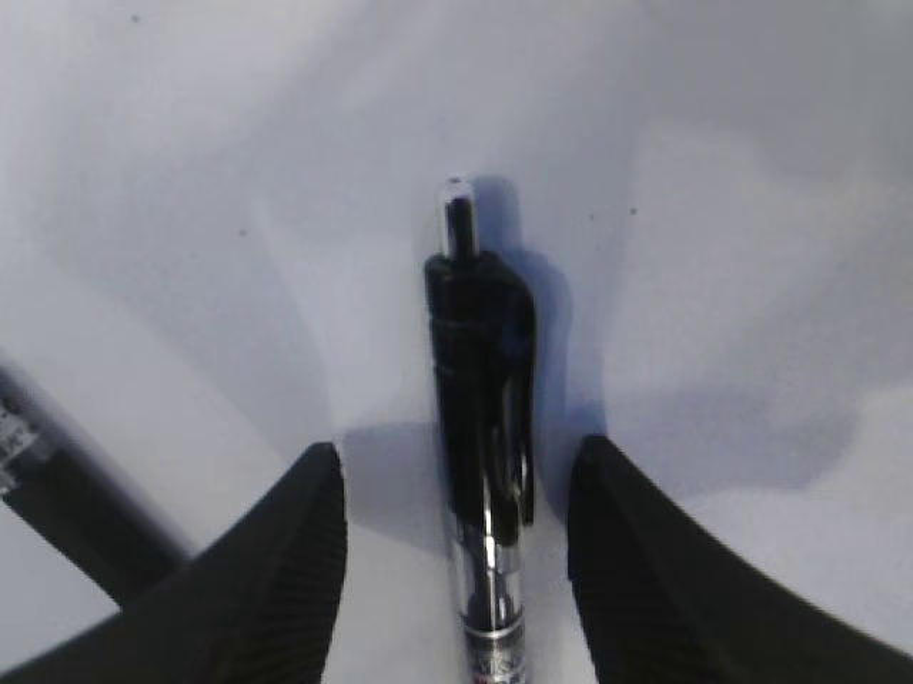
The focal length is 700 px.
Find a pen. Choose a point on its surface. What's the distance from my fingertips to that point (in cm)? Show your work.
Where the fingertips would meet: at (452, 460), depth ≈ 12.1 cm
Pen: at (480, 302), depth ≈ 9.8 cm
Forward = object depth - fingertip depth = 9.8 - 12.1 = -2.3 cm
Right of the fingertips ≈ 0.4 cm
Down from the fingertips ≈ -2.7 cm
Straight-line distance = √(forward² + right² + down²) = √((-2.3)² + 0.4² + (-2.7)²) = 3.6 cm
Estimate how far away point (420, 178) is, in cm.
10.0
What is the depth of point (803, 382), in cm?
10.6
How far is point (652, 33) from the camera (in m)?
0.090
